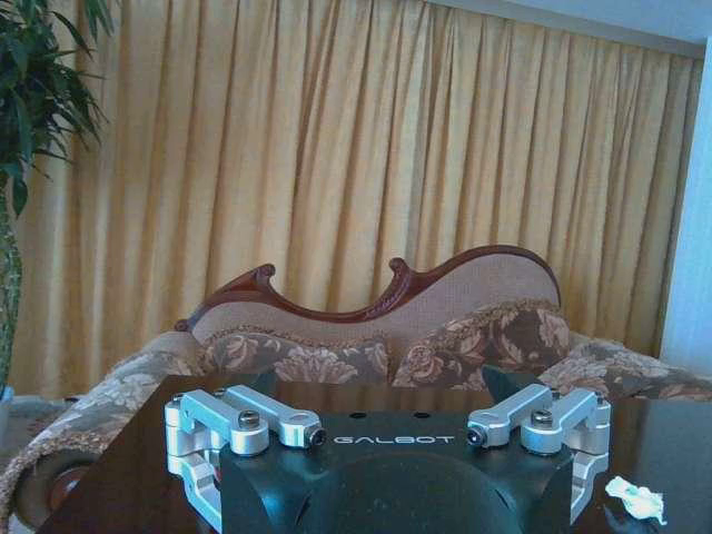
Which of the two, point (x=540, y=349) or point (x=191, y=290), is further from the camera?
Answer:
That would be point (x=191, y=290).
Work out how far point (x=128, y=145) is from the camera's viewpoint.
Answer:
Point (x=128, y=145) sits about 7.1 ft away.
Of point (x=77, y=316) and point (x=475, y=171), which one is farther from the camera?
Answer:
Point (x=475, y=171), by depth.
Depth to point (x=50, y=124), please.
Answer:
5.9 ft or so.
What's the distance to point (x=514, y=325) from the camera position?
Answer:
5.7 ft, roughly.
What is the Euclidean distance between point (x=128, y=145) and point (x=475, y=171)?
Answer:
Roughly 6.1 ft.
